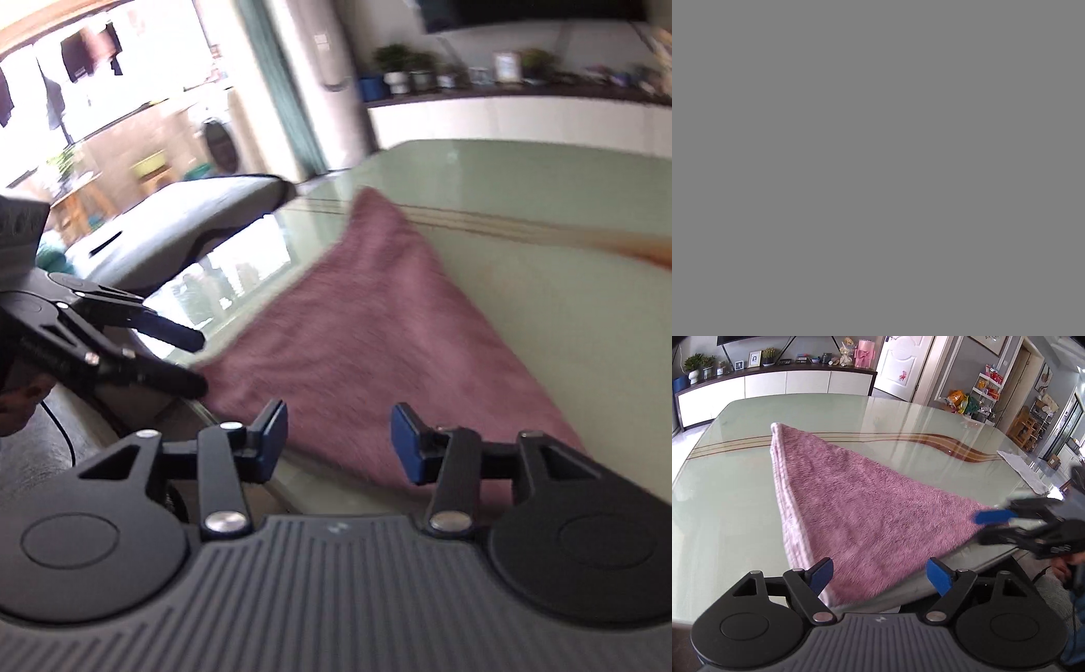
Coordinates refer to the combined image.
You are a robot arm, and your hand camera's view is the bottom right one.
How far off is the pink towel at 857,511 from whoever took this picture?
The pink towel at 857,511 is at a depth of 22.1 centimeters.
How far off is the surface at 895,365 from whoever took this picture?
The surface at 895,365 is at a depth of 207.9 centimeters.
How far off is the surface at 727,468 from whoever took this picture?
The surface at 727,468 is at a depth of 23.3 centimeters.
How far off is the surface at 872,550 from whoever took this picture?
The surface at 872,550 is at a depth of 19.5 centimeters.
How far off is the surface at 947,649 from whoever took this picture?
The surface at 947,649 is at a depth of 4.5 centimeters.
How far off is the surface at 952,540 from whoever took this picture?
The surface at 952,540 is at a depth of 22.9 centimeters.
